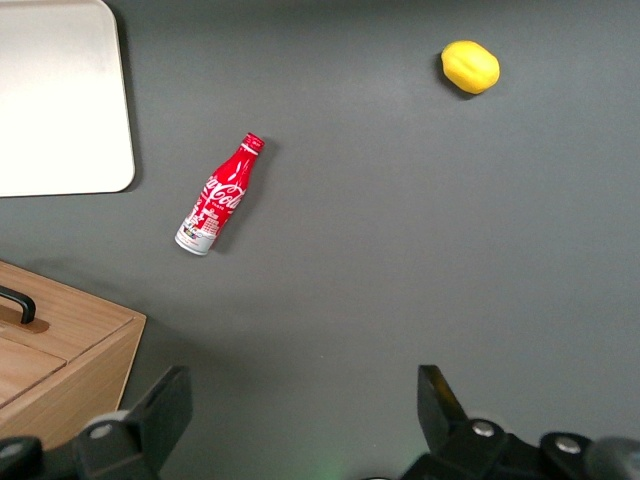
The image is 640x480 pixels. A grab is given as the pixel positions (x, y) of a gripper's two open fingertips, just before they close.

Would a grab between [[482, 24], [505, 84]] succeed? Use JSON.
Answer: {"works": false, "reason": "slips"}

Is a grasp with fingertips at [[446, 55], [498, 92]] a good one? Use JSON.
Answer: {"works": false, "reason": "finger_hits_object"}

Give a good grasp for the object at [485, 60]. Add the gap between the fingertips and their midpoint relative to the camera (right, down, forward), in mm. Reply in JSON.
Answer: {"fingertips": [[457, 37], [474, 101]], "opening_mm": 88, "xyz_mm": [195, -235, 526]}

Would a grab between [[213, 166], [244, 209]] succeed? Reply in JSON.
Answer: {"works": true}

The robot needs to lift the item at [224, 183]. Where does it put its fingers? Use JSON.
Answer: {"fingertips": [[203, 179], [245, 207]]}

